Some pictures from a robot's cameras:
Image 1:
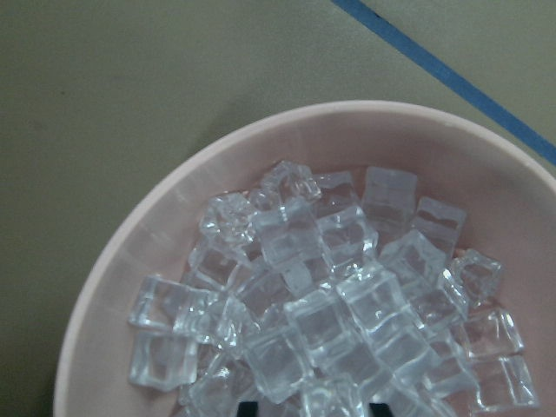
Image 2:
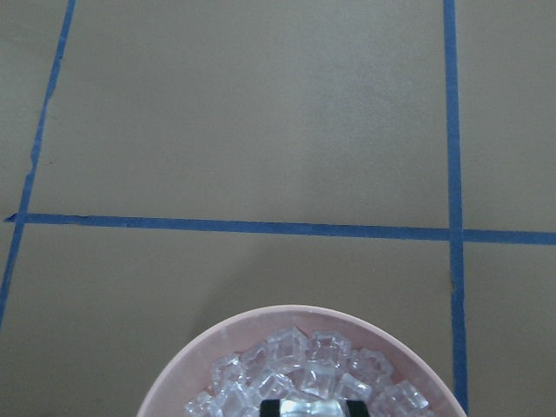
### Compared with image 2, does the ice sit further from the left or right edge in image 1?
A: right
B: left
A

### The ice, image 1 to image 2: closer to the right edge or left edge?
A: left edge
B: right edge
B

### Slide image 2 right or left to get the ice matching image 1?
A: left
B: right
A

